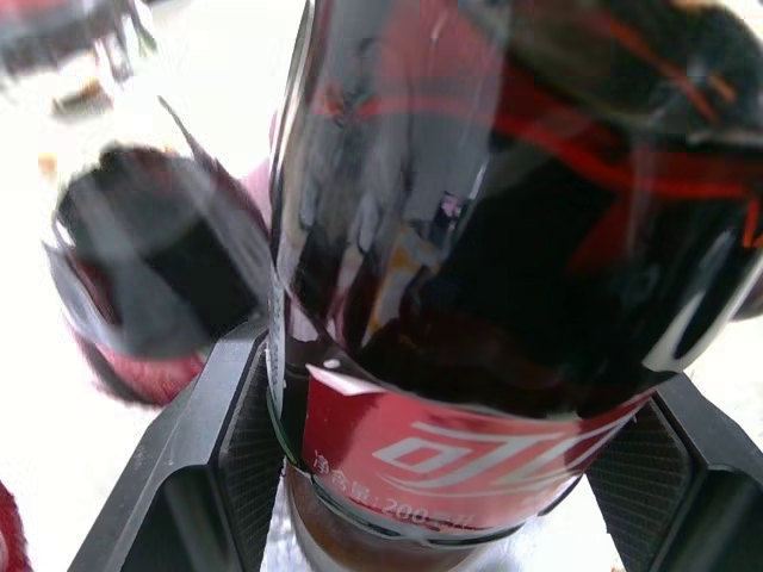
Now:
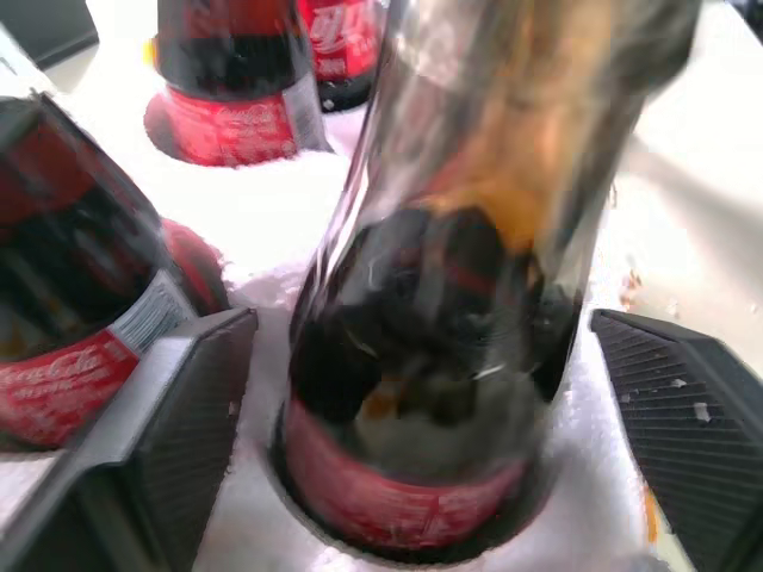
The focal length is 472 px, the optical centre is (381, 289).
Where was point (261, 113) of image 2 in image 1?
[171, 372]
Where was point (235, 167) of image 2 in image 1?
[131, 413]
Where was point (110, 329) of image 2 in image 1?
moved
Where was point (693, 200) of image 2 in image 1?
out of view
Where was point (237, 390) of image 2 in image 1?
on the gripper
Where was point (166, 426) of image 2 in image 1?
on the gripper
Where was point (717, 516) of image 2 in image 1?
on the gripper
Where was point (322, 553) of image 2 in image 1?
out of view
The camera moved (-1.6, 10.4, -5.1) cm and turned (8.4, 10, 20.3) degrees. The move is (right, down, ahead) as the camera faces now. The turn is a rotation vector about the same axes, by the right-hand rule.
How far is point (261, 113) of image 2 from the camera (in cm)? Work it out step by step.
Same point in image 1: (171, 372)
Lens distortion: small
Without the rotation = (171, 372) rotated by (-8.4, -10, -20.3) degrees = (114, 552)
Parallax in y = 552 - 113 = 439 px
Pixels from centre = 552 - 289 = 263 px
Depth = (focal length * move down - pixels from centre * move ahead) / parallax = (472 * 10.4 - 263 * (-5.1)) / 439 = (4908.8 - (-1341.3)) / 439 = 6250.1 / 439 = 14.2 cm
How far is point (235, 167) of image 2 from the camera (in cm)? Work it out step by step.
Same point in image 1: (131, 413)
Lens distortion: small
Without the rotation = (131, 413) rotated by (-8.4, -10, -20.3) degrees = (79, 621)
Parallax in y = 621 - 167 = 454 px
Pixels from centre = 621 - 289 = 332 px
Depth = (focal length * move down - pixels from centre * move ahead) / parallax = (472 * 10.4 - 332 * (-5.1)) / 454 = (4908.8 - (-1693.2)) / 454 = 6602 / 454 = 14.5 cm
